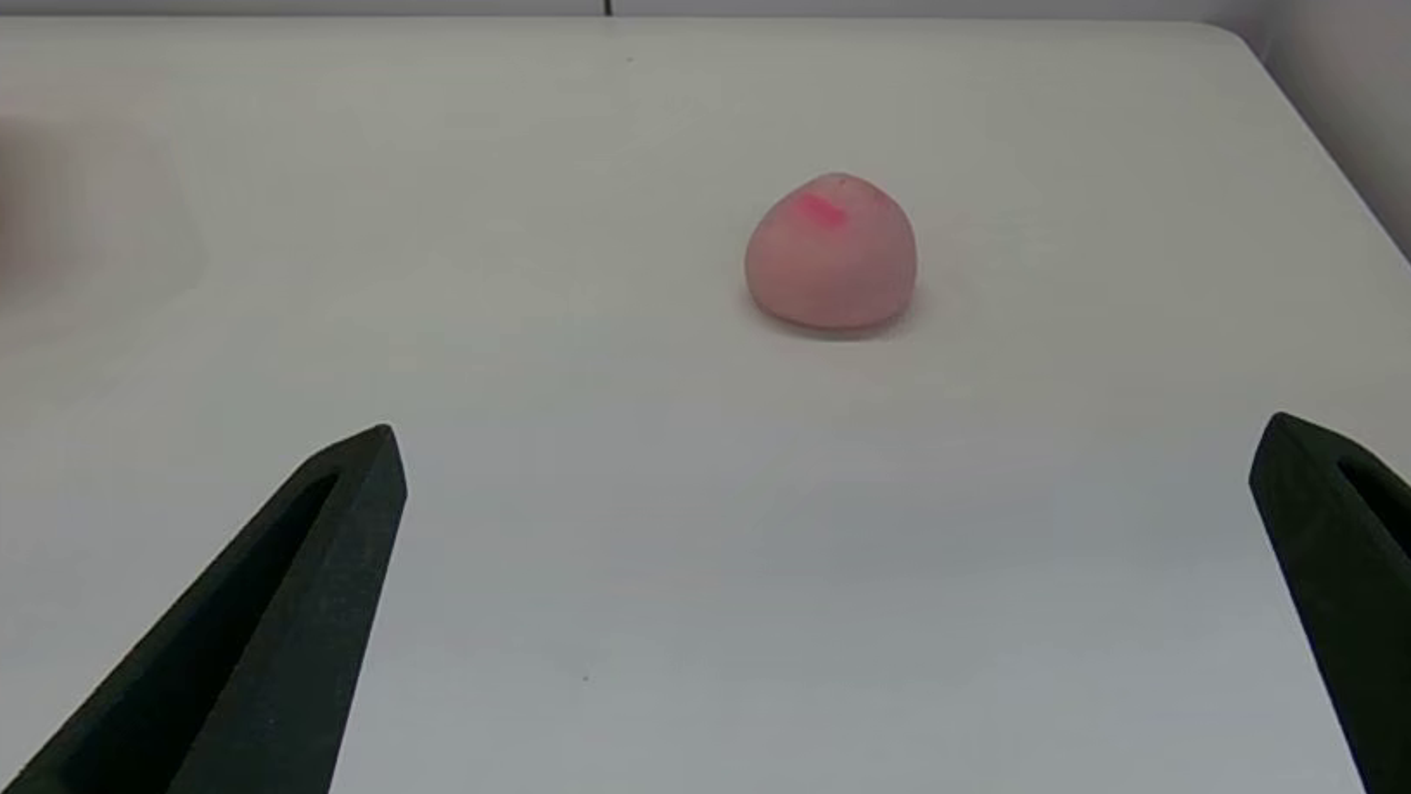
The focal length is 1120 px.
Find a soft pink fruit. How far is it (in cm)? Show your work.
Position in the image: (832, 256)
Endpoints: (747, 251), (915, 251)
Apparent span = 915 - 747 = 168 px
Actual span ≈ 6.1 cm
Depth = focal length * actual span / apparent span = 1120 * 6.1 / 168 = 40.7 cm
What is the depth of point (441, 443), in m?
0.374
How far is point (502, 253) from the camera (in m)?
0.460
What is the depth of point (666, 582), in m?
0.328
